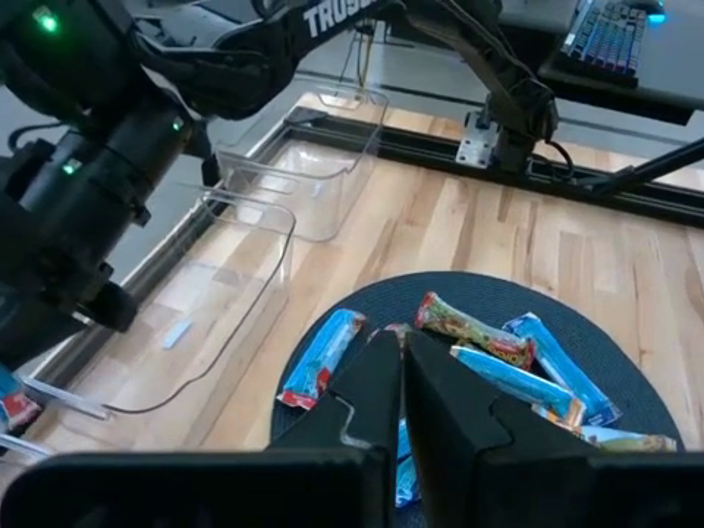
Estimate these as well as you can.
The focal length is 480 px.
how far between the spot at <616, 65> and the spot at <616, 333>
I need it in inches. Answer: around 23.1 inches
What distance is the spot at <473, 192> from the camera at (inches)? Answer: around 28.0 inches
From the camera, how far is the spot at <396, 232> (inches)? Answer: around 25.0 inches
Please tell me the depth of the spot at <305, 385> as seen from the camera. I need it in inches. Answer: around 17.3 inches
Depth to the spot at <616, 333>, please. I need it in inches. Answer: around 20.7 inches
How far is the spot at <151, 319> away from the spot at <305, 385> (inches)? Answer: around 7.7 inches
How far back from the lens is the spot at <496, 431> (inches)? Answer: around 2.4 inches
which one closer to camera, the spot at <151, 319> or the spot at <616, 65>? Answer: the spot at <151, 319>
